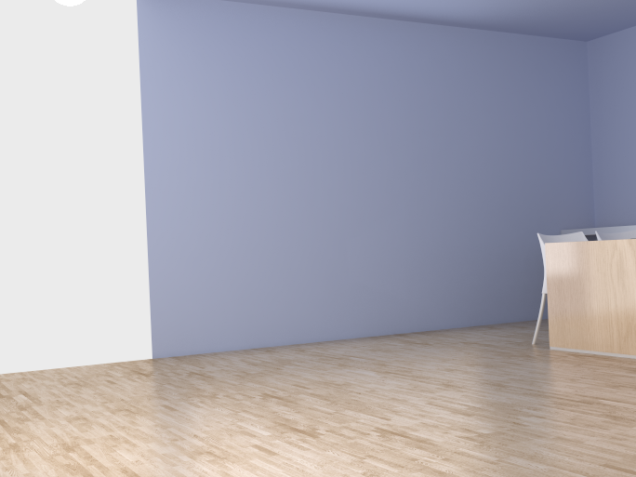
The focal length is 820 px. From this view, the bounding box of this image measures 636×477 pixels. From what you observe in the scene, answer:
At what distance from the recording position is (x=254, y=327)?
640cm

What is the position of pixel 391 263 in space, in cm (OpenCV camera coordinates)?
(63, 21, 704)

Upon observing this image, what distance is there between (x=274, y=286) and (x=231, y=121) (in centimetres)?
133

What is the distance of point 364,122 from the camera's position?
6.96 meters

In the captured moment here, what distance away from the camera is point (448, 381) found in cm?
440

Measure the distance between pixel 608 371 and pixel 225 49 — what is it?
367 cm

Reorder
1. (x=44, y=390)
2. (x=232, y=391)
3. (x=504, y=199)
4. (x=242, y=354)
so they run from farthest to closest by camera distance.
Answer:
1. (x=504, y=199)
2. (x=242, y=354)
3. (x=44, y=390)
4. (x=232, y=391)

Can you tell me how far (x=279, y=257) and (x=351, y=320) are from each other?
0.84 meters

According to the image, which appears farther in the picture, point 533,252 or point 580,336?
point 533,252

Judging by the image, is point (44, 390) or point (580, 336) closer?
point (44, 390)

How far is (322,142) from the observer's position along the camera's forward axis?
676cm

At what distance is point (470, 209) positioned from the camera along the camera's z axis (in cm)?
747

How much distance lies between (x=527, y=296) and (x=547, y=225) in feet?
2.35

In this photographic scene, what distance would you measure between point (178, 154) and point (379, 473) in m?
3.99

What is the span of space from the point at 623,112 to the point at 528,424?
5.42 meters

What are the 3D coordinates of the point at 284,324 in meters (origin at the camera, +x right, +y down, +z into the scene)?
(-0.27, 0.68, 6.52)

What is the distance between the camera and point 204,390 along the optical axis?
4.46 meters

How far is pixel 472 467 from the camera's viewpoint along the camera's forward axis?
2661 millimetres

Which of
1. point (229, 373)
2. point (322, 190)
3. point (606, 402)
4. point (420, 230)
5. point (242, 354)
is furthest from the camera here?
point (420, 230)

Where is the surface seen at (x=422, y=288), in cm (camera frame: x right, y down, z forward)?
(91, 44, 718)

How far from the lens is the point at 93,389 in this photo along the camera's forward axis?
4.65m

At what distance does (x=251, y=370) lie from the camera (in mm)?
5151

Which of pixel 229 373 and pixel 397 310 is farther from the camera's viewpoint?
pixel 397 310
